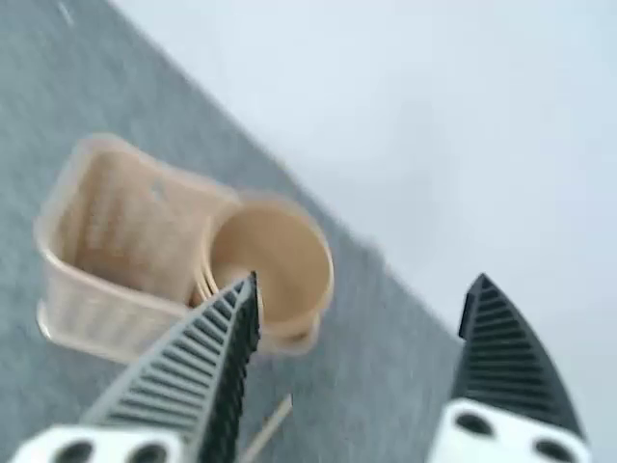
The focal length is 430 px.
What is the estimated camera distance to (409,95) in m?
0.39

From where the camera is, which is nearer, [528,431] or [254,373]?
[528,431]

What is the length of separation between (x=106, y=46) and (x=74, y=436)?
0.41m

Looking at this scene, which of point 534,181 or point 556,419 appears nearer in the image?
point 556,419

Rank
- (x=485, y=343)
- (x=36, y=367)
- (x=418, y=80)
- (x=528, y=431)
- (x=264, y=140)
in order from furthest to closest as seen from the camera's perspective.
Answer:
(x=264, y=140), (x=418, y=80), (x=36, y=367), (x=485, y=343), (x=528, y=431)

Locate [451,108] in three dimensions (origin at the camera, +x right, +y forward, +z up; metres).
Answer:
(0.127, 0.383, 0.110)

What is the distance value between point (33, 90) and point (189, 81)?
0.444 ft

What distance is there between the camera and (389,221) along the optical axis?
0.49m

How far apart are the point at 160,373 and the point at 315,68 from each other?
1.255 ft

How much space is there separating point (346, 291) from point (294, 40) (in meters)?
0.25

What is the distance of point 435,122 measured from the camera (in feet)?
1.31

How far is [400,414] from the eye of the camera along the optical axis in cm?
42.2

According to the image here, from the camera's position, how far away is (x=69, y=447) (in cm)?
7.0

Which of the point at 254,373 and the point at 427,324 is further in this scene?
the point at 427,324

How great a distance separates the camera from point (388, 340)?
44.3 centimetres

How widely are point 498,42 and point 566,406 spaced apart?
1.072ft

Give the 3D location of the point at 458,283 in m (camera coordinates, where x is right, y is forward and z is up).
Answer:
(0.177, 0.508, -0.057)

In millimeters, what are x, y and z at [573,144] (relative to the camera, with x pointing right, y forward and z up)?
(218, 358, 73)

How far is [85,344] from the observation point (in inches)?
12.30

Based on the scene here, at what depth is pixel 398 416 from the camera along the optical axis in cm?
42.0

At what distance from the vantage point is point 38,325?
1.003ft

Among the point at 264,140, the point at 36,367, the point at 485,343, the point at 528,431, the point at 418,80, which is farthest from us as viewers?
the point at 264,140

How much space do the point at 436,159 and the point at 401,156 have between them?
0.03 m
